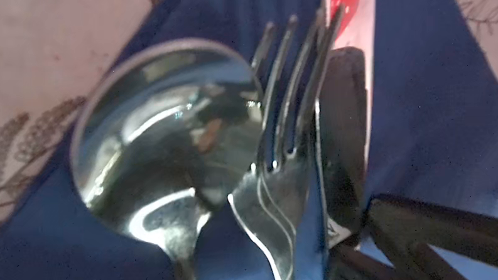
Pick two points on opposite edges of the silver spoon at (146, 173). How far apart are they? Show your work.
True size ≈ 3.1 cm
Edge pixels: (70, 151), (226, 198)
Apparent size = √((226 − 70)² + (198 − 151)²) = 163 px
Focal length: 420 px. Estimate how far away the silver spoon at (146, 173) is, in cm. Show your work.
Depth = focal length × true size / apparent size = 420 × 3.1 / 163 = 8.0 cm
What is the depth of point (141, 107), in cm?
7.2
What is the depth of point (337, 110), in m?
0.099
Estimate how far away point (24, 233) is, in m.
0.076
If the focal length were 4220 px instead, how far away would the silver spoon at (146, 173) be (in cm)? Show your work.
Depth = focal length × true size / apparent size = 4220 × 3.1 / 163 = 80.3 cm
